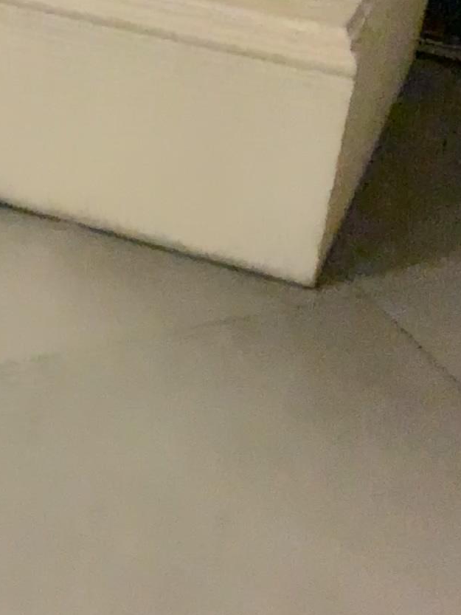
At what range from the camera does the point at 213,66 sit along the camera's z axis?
79.9 inches

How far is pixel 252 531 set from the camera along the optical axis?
5.44 ft

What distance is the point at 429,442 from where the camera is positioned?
1876 millimetres

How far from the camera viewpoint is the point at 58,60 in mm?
2106

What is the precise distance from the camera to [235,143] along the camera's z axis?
2.09 m

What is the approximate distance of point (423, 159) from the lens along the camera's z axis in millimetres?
2700

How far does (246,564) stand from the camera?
1.61m

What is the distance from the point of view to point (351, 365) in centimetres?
201

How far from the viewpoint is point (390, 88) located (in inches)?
98.8
